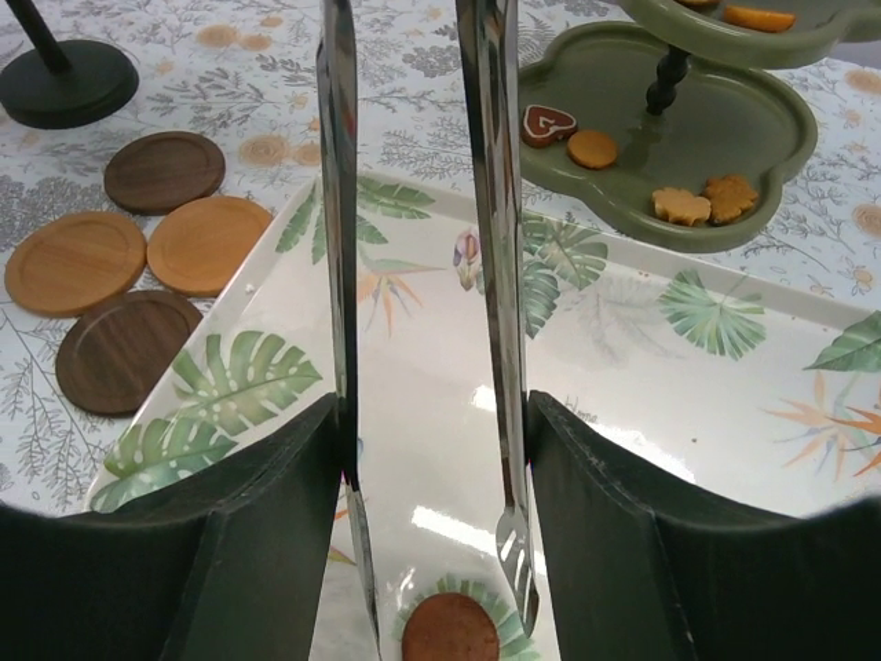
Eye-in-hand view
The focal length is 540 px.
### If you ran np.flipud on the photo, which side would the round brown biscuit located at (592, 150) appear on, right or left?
Right.

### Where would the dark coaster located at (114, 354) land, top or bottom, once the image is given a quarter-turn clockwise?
Top.

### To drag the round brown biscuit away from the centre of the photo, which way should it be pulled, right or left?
Right.

